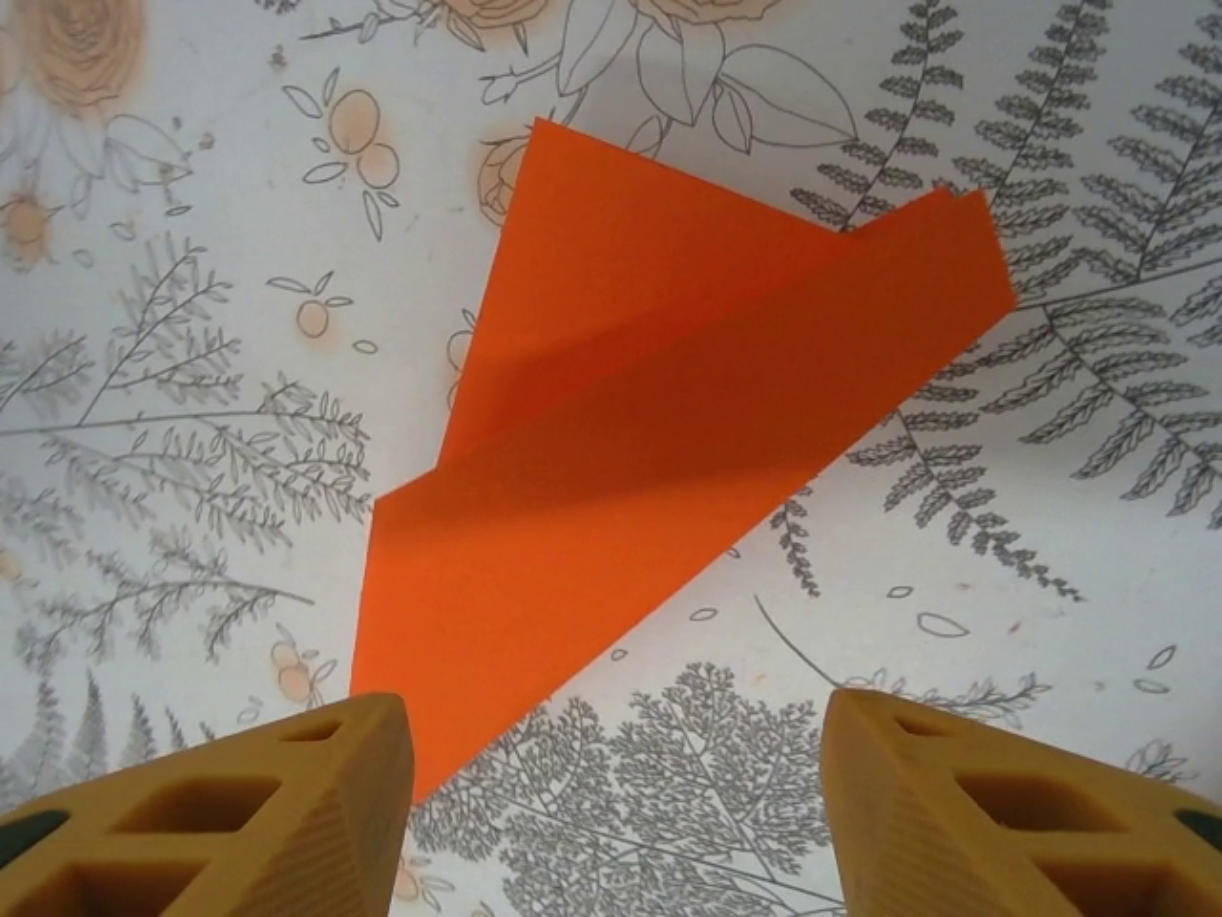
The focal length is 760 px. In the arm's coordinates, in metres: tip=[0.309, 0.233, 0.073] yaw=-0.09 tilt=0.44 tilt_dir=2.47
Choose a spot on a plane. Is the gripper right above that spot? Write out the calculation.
Plane: pixel (669, 459)
Spot straight below the gripper: (726, 569)
Offset right in the picture ≈ -0.005 m
Offset up in the picture ≈ 0.027 m
Picture right, in the arm's axes = (cos(yaw), sin(yaw)) = (cos(-0.09), sin(-0.09)) = (0.996, -0.090)
Picture up, in the arm's axes = (-sin(yaw), cos(yaw)) = (0.090, 0.996)
Move = offset right × picture right + offset up × picture up = -0.005 × (0.996, -0.090) + 0.027 × (0.090, 0.996) = (-0.003, 0.027) m
New position = tip + move = (0.309, 0.233) + (-0.003, 0.027) = (0.306, 0.260) m
Length of the move = √((-0.003)² + 0.027²) = 0.027 m
Lined up (within 0.02 m)? 0.027 ≥ 0.02, so no
